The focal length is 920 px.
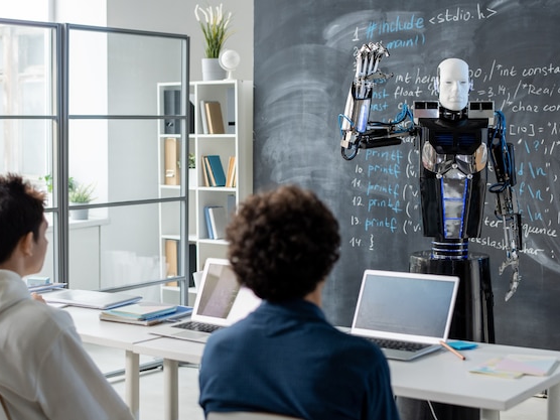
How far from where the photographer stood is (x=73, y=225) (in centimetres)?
468

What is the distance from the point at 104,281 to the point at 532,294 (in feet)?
7.31

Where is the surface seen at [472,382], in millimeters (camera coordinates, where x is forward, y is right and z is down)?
(2334, 490, 438)

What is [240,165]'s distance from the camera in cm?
574

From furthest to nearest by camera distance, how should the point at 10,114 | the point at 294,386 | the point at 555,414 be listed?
the point at 10,114, the point at 555,414, the point at 294,386

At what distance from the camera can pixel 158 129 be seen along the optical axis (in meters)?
5.07

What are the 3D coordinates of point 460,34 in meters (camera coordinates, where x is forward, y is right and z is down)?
(4.83, 0.95, -0.92)

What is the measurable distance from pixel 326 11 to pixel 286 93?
1.81 feet

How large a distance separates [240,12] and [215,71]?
1.04 meters

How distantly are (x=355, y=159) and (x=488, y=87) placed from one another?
91 centimetres

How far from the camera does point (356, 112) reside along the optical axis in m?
3.73

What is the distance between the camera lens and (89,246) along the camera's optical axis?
477 cm

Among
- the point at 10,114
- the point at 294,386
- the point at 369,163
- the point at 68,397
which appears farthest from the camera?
the point at 369,163

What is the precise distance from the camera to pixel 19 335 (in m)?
1.94

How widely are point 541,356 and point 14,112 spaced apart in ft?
9.34

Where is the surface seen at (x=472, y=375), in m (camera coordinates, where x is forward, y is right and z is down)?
(2.41, 0.51, 0.43)

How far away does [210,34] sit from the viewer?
5901mm

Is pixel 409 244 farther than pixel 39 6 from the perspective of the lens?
No

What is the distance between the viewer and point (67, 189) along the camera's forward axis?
4616 mm

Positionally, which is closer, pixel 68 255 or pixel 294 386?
pixel 294 386

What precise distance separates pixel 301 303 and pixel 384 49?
2.23 m

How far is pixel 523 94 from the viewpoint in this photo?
4.64 m

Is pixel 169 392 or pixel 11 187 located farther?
pixel 169 392
